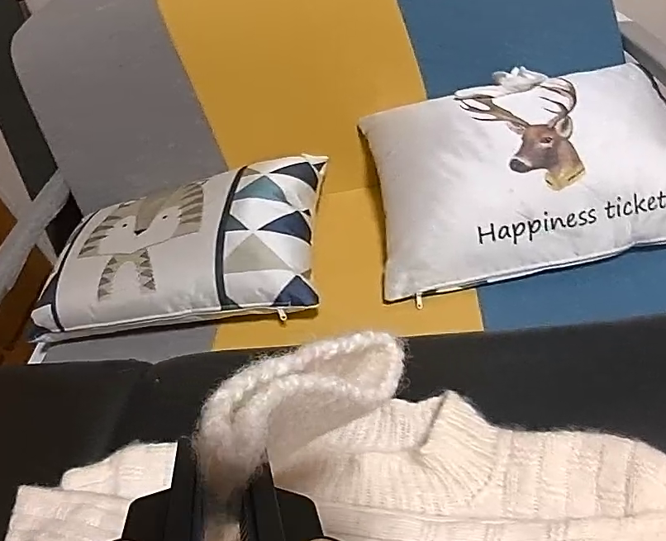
Q: What's the camera-distance offset of the point at (329, 110) beyond the worktop at (635, 367)?
(a) 40.0 inches
(b) 20.7 inches
A: (b)
Q: In terms of distance from the camera, does the sweater at (511, 540) exceed the sofa at (270, 45)?
(a) Yes
(b) No
A: (b)
Q: Q: distance between the worktop at (635, 367) and the sofa at (270, 45)?
(a) 27.9 inches
(b) 58.0 inches
A: (a)
Q: Quick one: how much further out is the point at (439, 24) than the point at (548, 206)?
(a) 4.8 inches
(b) 7.3 inches
A: (a)
Q: Depth order question: does the point at (199, 211) come after the point at (449, 184) going away from the camera?
(a) Yes
(b) No
A: (a)
Q: Distance of the point at (161, 166) from the lens?
(a) 56.5 inches
(b) 36.2 inches
(c) 23.2 inches
A: (b)
